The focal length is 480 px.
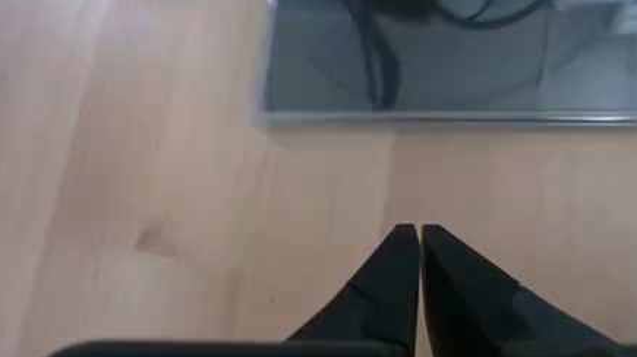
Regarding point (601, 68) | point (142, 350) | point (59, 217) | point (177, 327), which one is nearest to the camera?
point (142, 350)

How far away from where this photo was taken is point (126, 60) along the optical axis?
0.22 m

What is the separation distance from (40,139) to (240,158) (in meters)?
0.11

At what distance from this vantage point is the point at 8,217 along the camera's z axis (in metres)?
0.22

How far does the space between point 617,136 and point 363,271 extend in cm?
9.7

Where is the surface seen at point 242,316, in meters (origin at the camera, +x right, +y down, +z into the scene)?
(-0.025, 0.047, 0.165)

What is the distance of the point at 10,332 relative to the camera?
206mm

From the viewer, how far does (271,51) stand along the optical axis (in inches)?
7.39

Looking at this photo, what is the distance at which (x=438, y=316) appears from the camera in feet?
0.29

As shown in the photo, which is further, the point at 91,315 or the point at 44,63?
the point at 44,63

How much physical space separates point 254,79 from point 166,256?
7.5 cm

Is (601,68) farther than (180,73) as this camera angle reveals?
No

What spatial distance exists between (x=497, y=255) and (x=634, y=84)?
6.6 cm

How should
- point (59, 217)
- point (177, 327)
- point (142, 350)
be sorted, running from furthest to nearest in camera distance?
point (59, 217)
point (177, 327)
point (142, 350)

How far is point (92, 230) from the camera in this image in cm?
20.1

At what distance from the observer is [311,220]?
0.535 feet

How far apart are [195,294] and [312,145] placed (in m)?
0.07

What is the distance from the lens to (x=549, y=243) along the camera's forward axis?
13.0 cm

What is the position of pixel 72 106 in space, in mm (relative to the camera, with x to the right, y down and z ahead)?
(-109, -33, 225)

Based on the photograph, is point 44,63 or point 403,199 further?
point 44,63

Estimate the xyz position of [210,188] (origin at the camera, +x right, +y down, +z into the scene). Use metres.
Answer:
(-0.040, 0.004, 0.183)

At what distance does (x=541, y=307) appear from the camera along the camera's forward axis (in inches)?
2.58

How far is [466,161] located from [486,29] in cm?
4.6
